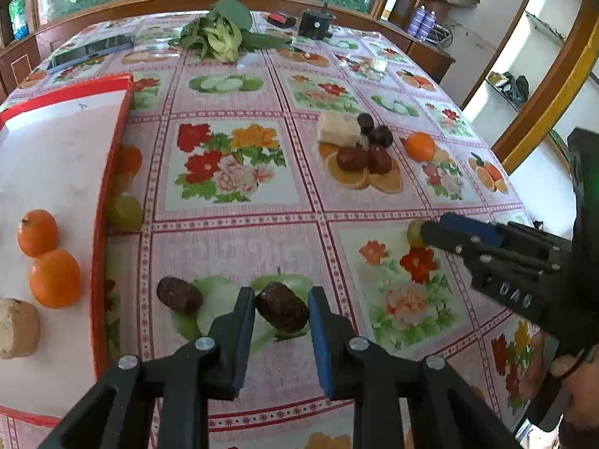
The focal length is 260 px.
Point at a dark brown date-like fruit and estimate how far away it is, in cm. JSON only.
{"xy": [284, 310], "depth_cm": 11.3}
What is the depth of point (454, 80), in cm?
115.8
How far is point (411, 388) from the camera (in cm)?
6.2
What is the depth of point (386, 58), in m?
0.437
